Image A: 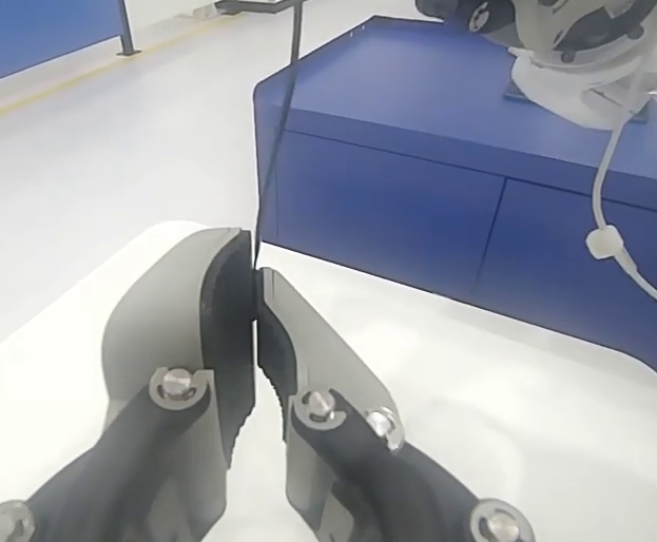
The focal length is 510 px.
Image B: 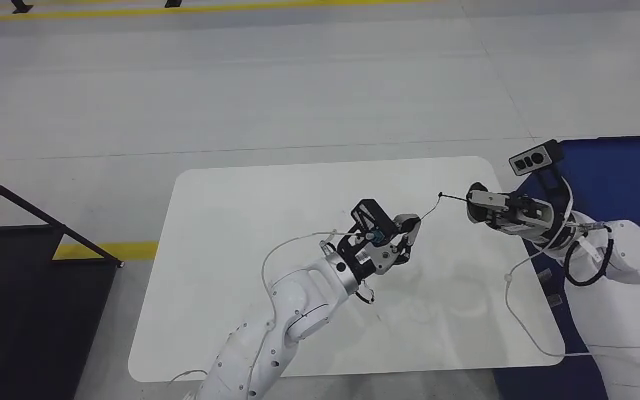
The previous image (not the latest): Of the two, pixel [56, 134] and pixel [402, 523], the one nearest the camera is pixel [402, 523].
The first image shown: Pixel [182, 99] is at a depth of 281 centimeters.
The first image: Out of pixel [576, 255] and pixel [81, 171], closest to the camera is pixel [576, 255].
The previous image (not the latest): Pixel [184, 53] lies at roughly 351 centimeters from the camera.
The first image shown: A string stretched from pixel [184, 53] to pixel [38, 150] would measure 158 centimeters.
